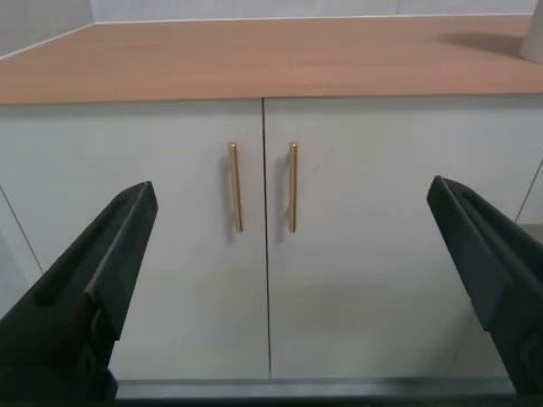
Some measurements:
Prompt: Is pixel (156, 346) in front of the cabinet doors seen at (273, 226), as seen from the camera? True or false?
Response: False.

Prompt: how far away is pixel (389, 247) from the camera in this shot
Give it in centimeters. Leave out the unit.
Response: 62.2

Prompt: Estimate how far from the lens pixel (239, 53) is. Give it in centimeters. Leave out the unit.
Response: 60.6

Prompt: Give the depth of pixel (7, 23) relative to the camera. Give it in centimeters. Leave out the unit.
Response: 61.1

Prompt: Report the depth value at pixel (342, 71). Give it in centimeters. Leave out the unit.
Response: 50.1

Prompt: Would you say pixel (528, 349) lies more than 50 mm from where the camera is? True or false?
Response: True.

